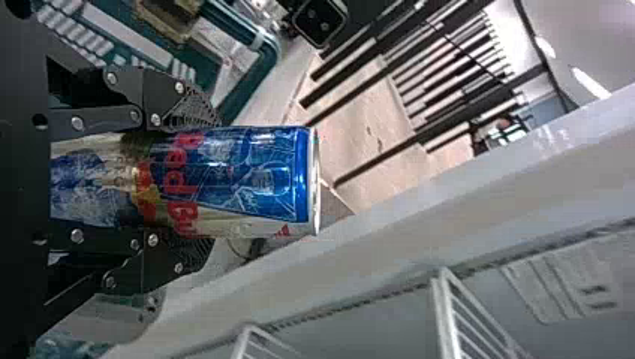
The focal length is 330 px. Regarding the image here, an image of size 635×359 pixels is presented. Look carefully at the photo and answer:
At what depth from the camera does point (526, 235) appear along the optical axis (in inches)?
11.09

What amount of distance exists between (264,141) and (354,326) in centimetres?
36.0

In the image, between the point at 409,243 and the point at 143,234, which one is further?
the point at 409,243

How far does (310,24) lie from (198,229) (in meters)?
0.269

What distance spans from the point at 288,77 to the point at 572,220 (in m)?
1.732

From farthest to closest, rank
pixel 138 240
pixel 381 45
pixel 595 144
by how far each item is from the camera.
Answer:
pixel 381 45
pixel 595 144
pixel 138 240

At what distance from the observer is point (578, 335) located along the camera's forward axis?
0.378 meters

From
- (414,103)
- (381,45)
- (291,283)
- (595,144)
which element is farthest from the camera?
(414,103)

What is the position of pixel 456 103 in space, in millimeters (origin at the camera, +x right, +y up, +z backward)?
(1399, 779, -3399)

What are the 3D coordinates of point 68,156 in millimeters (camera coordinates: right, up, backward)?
(-115, 10, -146)

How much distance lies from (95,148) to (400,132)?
8.752 feet

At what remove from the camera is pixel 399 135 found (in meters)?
2.591

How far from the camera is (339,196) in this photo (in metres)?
1.337

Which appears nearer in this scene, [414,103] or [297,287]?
[297,287]

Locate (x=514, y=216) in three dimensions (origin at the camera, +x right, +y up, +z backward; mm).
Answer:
(160, -32, -269)

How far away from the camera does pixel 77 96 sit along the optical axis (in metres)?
0.117

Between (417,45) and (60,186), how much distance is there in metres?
1.071

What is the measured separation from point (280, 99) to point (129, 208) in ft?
4.978

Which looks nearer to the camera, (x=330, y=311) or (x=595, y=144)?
(x=595, y=144)

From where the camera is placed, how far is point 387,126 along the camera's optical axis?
95.53 inches

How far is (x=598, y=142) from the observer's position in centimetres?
22.0

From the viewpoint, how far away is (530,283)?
32.5 centimetres

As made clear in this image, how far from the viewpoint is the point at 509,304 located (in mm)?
352
